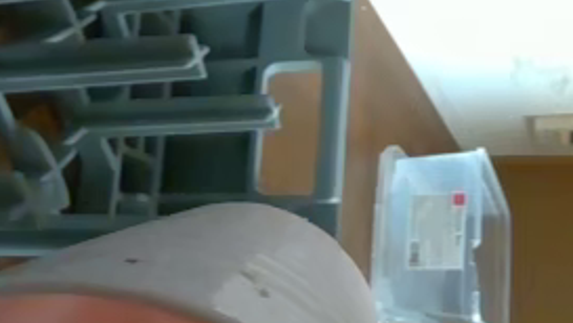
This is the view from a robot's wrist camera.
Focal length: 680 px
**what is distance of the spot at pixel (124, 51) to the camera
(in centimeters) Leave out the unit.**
22.5

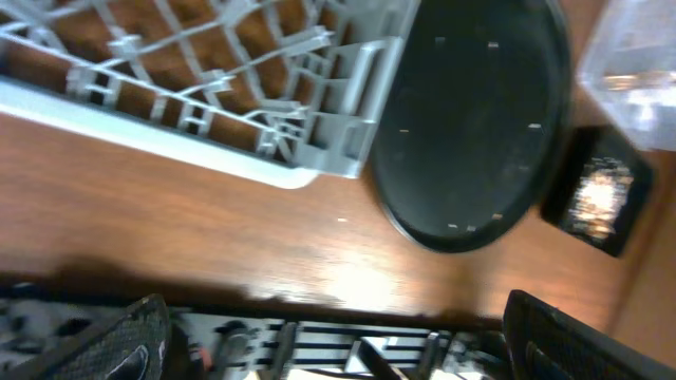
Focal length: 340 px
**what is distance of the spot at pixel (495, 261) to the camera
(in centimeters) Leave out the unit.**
54.4

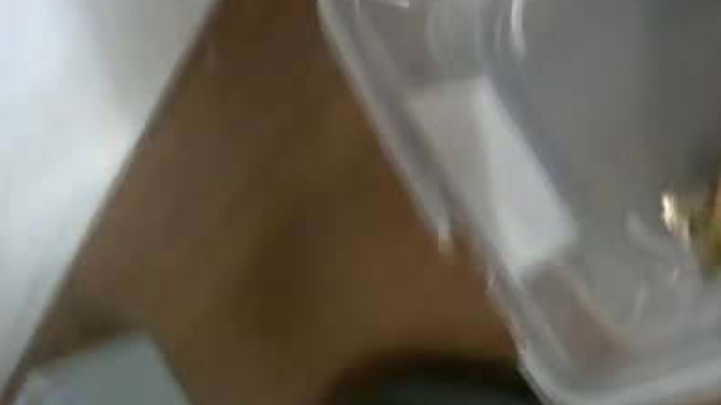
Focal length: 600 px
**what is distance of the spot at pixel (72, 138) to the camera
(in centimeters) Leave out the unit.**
45.4

